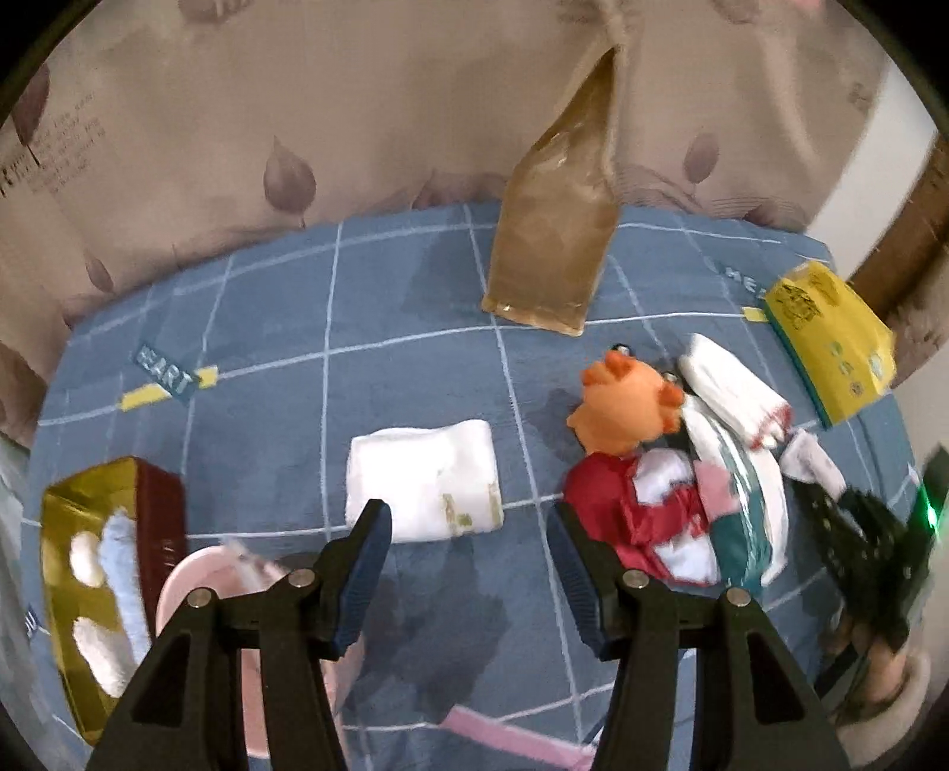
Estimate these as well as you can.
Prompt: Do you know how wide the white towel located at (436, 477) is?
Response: Looks like 7.8 cm.

